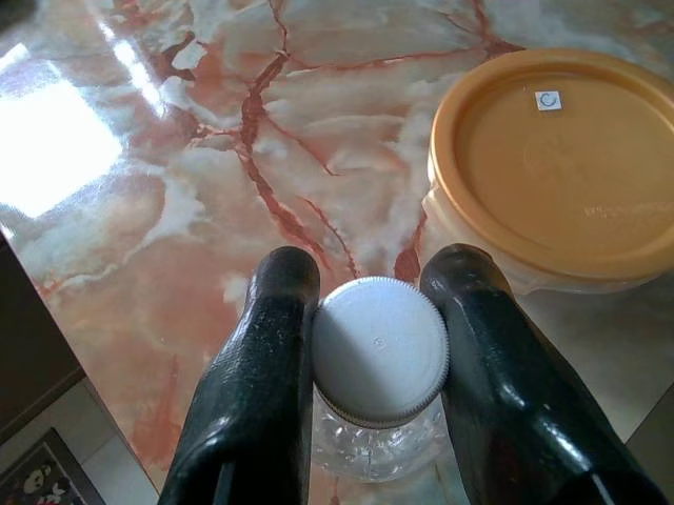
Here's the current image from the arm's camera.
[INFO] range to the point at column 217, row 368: 6.4 cm
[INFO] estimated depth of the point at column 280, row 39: 32.5 cm
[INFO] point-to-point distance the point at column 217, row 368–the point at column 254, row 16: 34.5 cm
